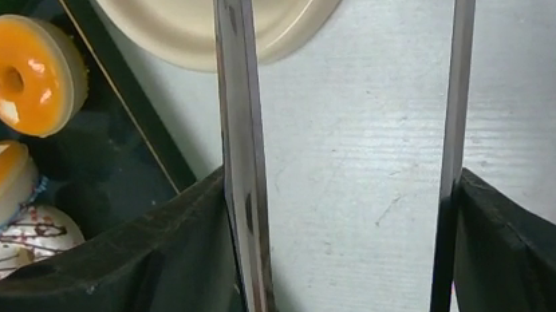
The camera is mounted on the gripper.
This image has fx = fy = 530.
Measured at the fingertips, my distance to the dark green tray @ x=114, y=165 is 23.1 centimetres.
